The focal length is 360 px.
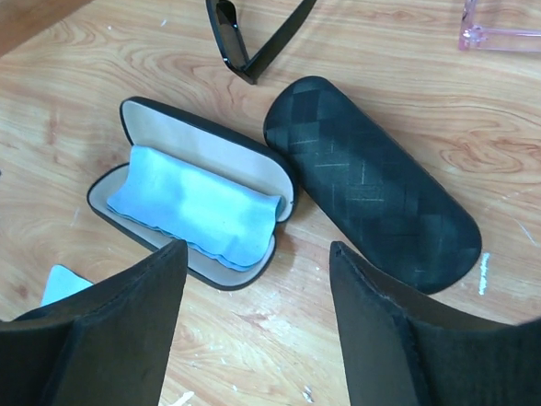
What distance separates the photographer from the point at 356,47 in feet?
0.834

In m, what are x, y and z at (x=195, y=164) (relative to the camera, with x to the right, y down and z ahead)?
(-0.059, -0.031, 0.285)

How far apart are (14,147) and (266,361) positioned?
349mm

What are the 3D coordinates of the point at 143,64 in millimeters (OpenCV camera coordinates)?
(-116, -126, 326)

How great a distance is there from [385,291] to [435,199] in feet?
0.410

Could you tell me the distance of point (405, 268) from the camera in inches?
8.03

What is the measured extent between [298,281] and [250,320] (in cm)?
5.0

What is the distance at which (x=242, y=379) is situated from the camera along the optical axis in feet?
0.893

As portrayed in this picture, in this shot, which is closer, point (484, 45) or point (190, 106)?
point (484, 45)

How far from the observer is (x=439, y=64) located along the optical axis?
0.765ft

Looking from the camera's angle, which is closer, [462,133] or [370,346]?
[370,346]

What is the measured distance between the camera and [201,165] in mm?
282

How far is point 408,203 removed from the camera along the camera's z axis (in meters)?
0.200

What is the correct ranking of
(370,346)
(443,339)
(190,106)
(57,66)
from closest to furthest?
(443,339), (370,346), (190,106), (57,66)

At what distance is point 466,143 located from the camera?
22.5 cm

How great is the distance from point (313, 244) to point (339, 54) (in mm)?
139

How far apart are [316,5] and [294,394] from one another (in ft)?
0.944

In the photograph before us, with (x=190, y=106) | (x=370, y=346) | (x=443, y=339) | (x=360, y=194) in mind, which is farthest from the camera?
(x=190, y=106)

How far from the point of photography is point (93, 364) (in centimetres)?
7.2

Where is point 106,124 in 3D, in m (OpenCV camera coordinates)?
(-0.156, -0.074, 0.338)

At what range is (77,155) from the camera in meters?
0.350

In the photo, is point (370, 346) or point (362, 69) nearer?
point (370, 346)
